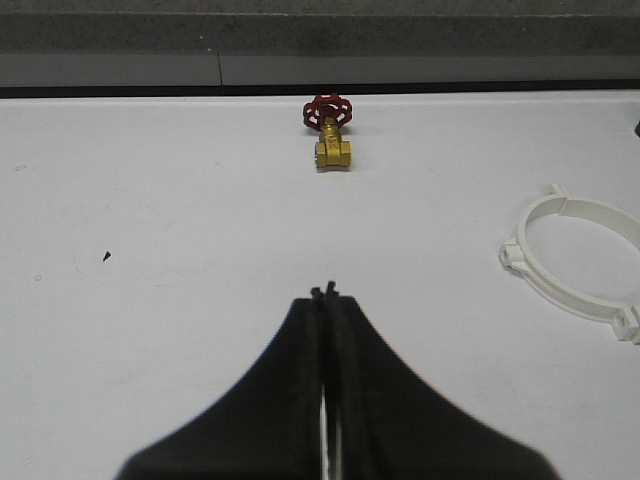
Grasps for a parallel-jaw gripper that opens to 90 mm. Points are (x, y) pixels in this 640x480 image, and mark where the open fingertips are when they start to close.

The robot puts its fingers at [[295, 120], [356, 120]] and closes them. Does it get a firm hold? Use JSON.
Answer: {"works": true}

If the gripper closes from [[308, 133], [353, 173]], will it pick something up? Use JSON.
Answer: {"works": false, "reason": "finger_hits_object"}

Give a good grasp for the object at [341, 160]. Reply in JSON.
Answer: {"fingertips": [[308, 138], [349, 137]]}

